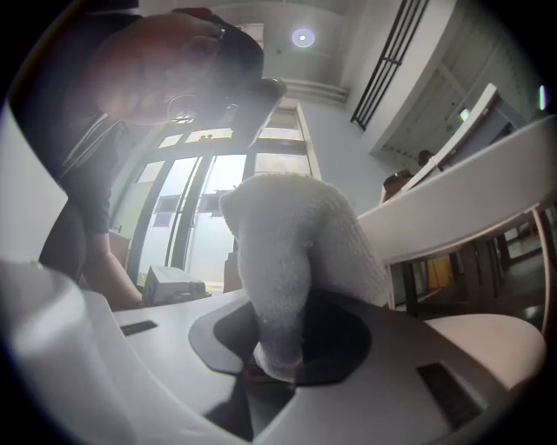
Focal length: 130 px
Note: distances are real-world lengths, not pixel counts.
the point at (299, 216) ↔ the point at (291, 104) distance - 14.2 feet
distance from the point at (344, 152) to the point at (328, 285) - 8.0 feet
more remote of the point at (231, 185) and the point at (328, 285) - the point at (231, 185)
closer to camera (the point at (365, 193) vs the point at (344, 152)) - the point at (365, 193)
